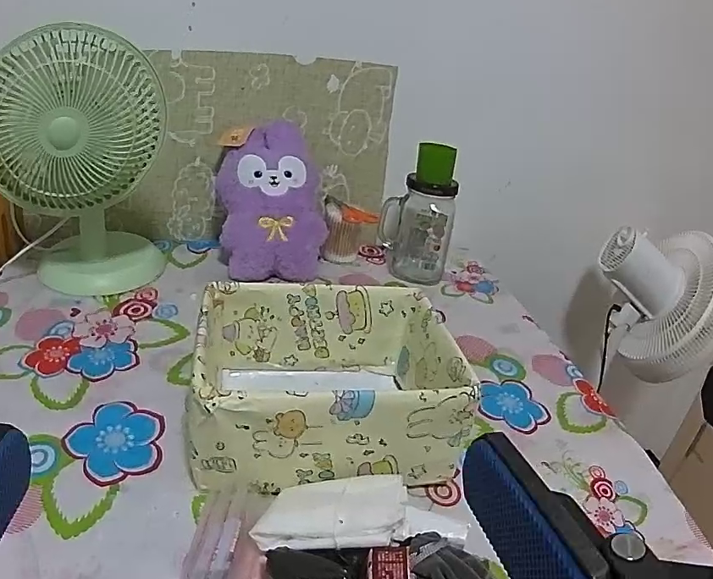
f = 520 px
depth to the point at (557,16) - 0.739 metres
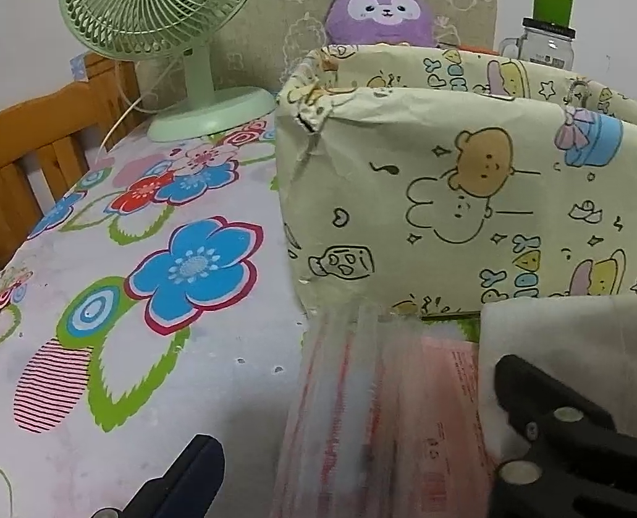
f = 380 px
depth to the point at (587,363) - 0.101 metres
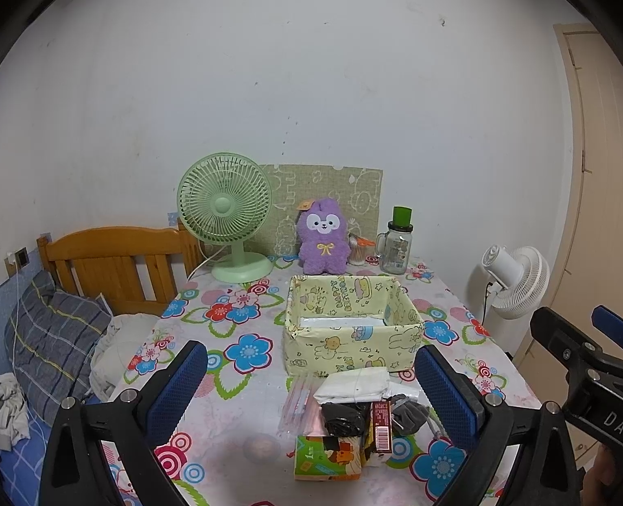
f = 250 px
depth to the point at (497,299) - 0.715 metres
